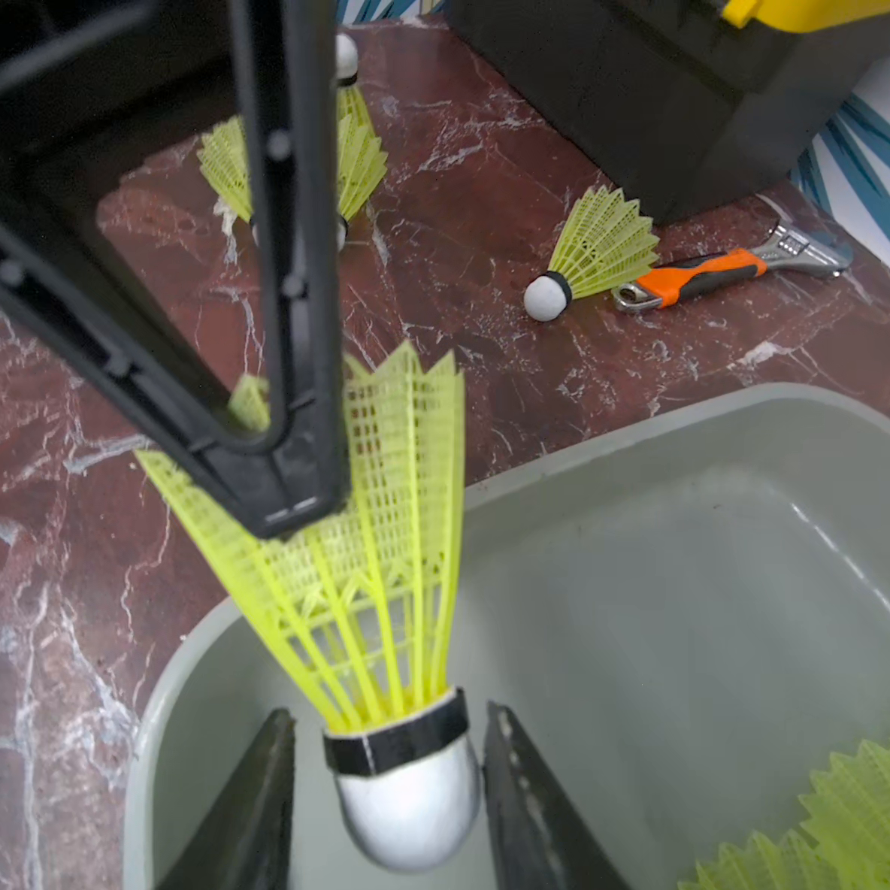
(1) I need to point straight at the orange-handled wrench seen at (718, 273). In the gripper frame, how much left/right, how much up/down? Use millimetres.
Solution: Move the gripper 226 millimetres to the right and 30 millimetres up.
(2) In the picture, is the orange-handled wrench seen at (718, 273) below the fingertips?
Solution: No.
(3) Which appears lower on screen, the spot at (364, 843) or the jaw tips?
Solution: In the photo, the spot at (364, 843) appears lower than the jaw tips.
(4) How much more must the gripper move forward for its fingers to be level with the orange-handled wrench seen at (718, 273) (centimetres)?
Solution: Close to 30 centimetres.
